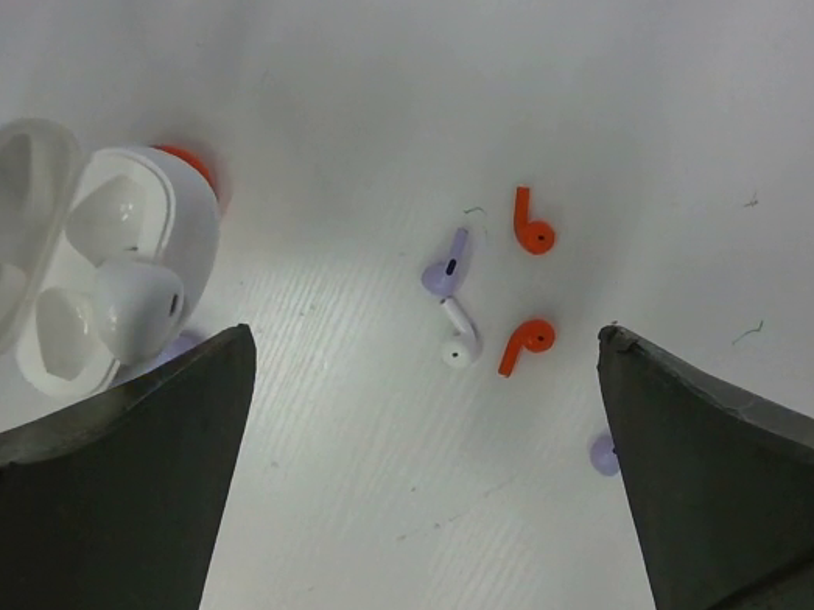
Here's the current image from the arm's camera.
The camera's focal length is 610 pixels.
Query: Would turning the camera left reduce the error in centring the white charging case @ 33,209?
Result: yes
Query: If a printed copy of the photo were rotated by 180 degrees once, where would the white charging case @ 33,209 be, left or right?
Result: right
